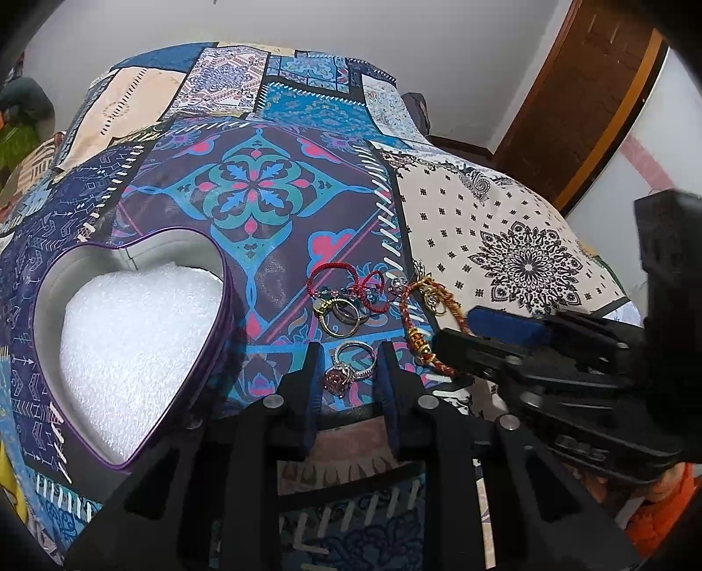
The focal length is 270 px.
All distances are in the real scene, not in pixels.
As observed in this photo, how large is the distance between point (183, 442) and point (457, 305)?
0.172m

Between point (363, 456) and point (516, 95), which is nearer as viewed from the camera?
point (363, 456)

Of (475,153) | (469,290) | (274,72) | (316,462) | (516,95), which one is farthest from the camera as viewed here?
(475,153)

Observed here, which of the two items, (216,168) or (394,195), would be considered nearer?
(216,168)

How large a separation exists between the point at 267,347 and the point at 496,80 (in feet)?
6.873

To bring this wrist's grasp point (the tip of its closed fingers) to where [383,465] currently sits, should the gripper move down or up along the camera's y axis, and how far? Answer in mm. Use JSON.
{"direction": "down", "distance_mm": 45}

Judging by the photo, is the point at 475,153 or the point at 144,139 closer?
the point at 144,139

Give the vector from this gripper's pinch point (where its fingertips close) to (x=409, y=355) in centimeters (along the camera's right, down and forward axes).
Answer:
(3.1, 0.4, 0.7)

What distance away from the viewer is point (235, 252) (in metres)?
0.140

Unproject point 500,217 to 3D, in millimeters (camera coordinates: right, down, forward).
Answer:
(148, -66, 234)

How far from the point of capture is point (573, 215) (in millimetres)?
845

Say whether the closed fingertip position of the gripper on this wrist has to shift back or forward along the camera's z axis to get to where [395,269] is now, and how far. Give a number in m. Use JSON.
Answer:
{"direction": "forward", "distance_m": 0.045}

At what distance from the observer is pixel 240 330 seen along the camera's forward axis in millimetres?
119

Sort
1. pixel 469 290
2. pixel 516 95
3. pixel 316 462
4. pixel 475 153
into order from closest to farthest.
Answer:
pixel 316 462, pixel 469 290, pixel 516 95, pixel 475 153

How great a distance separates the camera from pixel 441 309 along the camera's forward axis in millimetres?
170

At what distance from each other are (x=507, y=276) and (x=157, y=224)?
250 millimetres

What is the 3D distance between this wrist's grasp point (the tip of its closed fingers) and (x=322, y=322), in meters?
0.023

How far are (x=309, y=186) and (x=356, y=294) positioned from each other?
0.258 feet

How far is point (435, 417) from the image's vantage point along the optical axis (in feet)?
0.230

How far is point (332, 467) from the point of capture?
94mm

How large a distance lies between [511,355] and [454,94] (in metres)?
1.865

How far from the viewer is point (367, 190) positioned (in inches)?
7.29

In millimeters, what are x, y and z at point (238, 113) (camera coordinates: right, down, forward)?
(-136, -203, 255)

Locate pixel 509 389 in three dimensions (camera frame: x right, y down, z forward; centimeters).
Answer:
(6.5, 4.4, 9.1)

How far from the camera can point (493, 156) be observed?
1786mm

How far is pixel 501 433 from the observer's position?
61 millimetres

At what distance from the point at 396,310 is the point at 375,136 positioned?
0.368m
